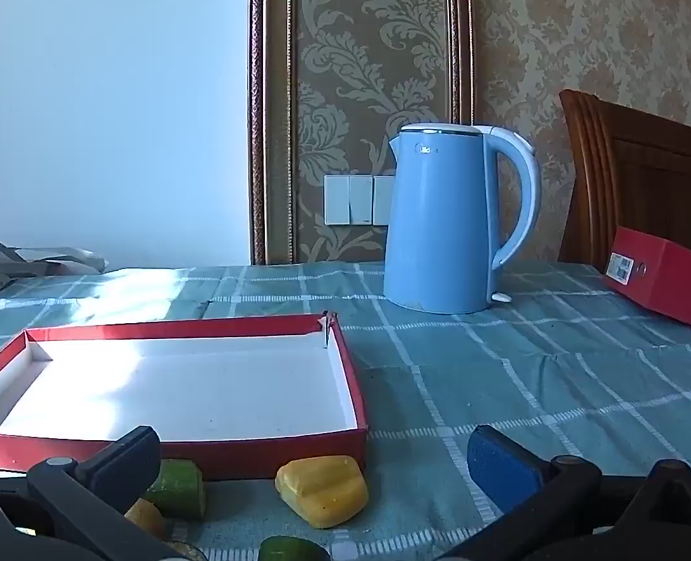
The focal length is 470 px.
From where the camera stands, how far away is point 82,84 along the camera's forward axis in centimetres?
77.0

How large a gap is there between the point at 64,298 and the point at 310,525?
535mm

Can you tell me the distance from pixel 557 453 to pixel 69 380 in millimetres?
409

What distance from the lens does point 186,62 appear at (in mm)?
777

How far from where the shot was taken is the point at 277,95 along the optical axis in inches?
30.38

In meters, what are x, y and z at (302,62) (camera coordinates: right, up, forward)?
(-0.070, 0.383, 0.769)

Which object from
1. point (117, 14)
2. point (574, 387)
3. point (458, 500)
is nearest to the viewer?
point (458, 500)

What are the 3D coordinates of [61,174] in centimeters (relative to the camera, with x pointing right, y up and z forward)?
(-55.5, 22.1, 80.7)

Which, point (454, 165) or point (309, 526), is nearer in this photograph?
point (309, 526)

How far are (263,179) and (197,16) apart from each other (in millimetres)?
348

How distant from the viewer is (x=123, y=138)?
804 mm

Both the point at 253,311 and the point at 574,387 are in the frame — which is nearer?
the point at 574,387

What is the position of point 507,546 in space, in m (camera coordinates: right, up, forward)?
(0.025, -0.039, 0.061)

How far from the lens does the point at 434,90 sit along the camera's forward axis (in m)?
0.821

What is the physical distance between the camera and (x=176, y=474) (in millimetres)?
232

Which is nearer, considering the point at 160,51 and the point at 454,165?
the point at 454,165

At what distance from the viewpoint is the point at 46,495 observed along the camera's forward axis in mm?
67

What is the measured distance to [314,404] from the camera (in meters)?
0.360

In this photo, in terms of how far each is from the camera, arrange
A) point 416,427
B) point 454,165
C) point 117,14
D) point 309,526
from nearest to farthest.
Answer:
point 309,526, point 416,427, point 454,165, point 117,14

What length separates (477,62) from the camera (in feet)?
2.721

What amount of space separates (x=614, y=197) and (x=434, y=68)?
43.7 centimetres

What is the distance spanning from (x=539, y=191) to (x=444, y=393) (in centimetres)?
28.6

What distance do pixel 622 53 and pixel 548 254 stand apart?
0.539 meters
